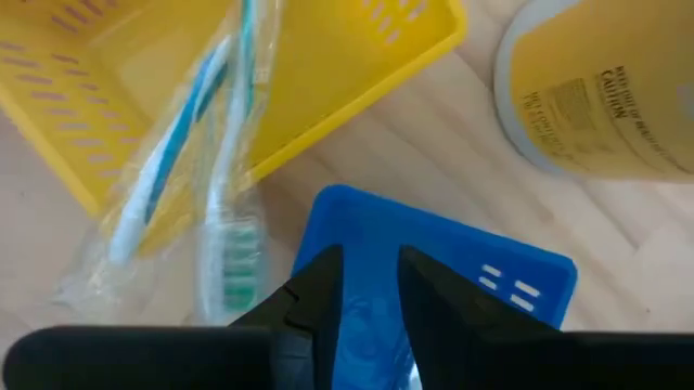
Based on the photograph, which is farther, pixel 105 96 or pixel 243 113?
pixel 105 96

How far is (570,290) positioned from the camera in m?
0.14

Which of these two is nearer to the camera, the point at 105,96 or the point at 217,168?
the point at 217,168

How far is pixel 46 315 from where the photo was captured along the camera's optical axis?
18.0cm

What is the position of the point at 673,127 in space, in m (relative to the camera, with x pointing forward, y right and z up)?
(0.110, 0.103, 0.022)

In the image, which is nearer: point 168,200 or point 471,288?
point 471,288

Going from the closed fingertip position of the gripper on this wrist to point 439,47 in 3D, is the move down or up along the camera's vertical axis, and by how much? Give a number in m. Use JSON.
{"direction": "up", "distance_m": 0.074}

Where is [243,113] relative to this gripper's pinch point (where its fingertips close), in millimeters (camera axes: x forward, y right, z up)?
(27, -50, 51)

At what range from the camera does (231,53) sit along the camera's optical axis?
0.14 metres

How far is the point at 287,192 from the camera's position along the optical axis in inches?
7.33

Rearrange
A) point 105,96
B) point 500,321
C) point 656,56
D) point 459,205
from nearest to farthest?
point 500,321 → point 656,56 → point 105,96 → point 459,205

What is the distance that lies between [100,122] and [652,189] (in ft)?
0.96

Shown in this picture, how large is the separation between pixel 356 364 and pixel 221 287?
9.9 centimetres

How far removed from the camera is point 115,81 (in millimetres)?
168

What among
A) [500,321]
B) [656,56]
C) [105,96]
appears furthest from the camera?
[105,96]

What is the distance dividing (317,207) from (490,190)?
115 millimetres

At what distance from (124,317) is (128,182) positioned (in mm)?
103

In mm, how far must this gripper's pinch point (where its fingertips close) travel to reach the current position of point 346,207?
33

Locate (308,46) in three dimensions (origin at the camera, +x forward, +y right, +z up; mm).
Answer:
(178, -18, 76)

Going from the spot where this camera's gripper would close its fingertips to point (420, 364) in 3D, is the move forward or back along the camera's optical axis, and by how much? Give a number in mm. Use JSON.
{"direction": "back", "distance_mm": 22}

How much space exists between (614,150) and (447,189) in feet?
0.25

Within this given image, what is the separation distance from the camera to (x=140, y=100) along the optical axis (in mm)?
171

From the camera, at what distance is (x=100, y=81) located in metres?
0.16

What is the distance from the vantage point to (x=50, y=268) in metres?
0.18

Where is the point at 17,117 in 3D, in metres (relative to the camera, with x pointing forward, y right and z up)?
(0.119, -0.111, 0.027)

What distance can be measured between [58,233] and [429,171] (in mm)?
195

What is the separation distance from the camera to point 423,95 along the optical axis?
189mm
